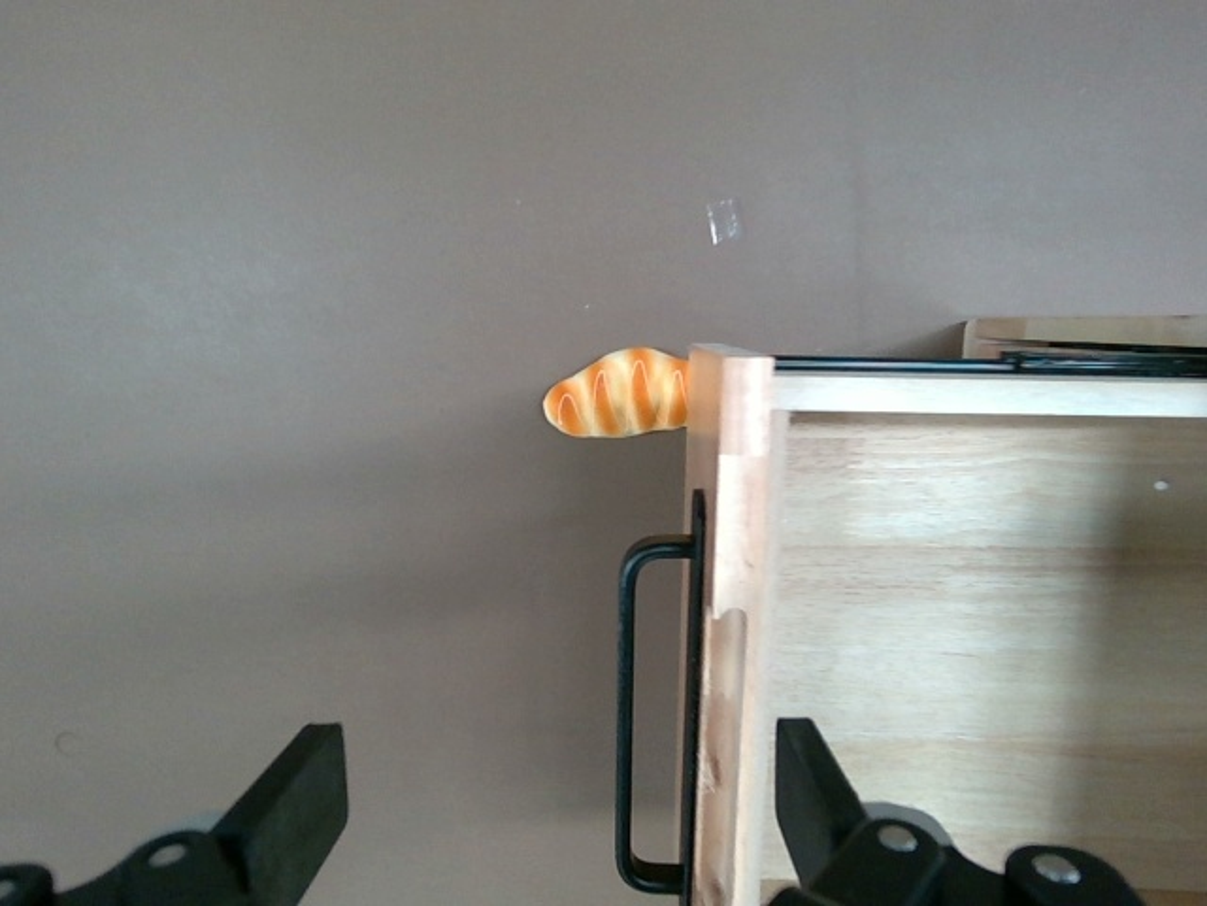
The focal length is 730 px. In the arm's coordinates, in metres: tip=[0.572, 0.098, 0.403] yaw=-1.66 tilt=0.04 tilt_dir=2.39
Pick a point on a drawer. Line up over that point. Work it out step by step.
Drawer: at (983, 606)
Going straight down, the gripper lands at: (602, 434)
Gap right in the image ≈ 0.193 m
Gap up in the image ≈ -0.058 m
Image right, in the arm's axes = (cos(yaw), sin(yaw)) = (cos(-1.66), sin(-1.66)) = (-0.089, -0.996)
Image up, in the arm's axes = (-sin(yaw), cos(yaw)) = (0.996, -0.089)
Move = gap right × image right + gap up × image up = 0.193 × (-0.089, -0.996) + (-0.058) × (0.996, -0.089) = (-0.075, -0.187) m
Target = tip + move = (0.572, 0.098) + (-0.075, -0.187) = (0.497, -0.089) m
Length of the move = √((-0.075)² + (-0.187)²) = 0.201 m
Lined up already (within 0.02 m)? 0.201 ≥ 0.02, so no
